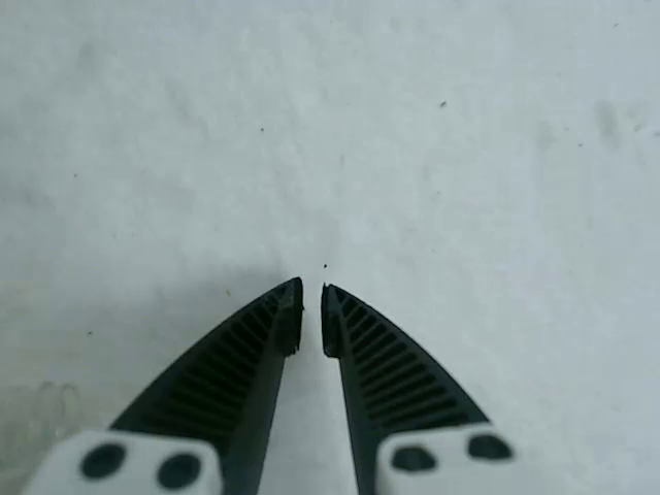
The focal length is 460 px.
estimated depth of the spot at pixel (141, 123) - 7 in
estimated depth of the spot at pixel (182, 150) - 7 in
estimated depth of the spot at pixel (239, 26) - 7 in
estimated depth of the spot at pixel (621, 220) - 8 in
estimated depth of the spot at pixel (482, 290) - 7 in
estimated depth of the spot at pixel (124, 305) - 6 in
